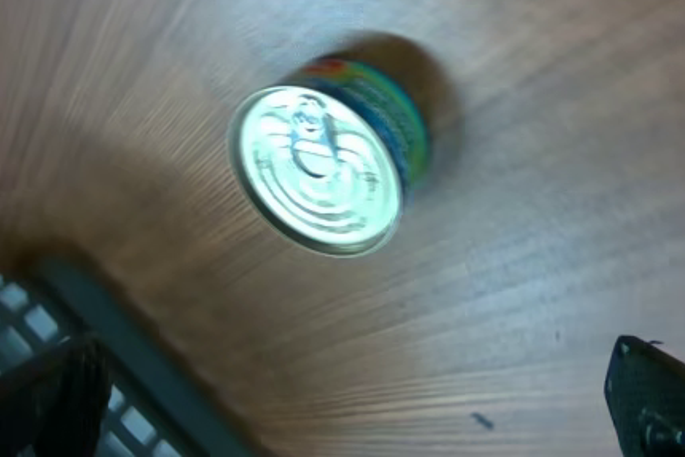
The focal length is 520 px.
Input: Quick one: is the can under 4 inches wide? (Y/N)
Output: Y
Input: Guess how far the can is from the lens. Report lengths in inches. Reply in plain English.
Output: Its depth is about 7.3 inches.
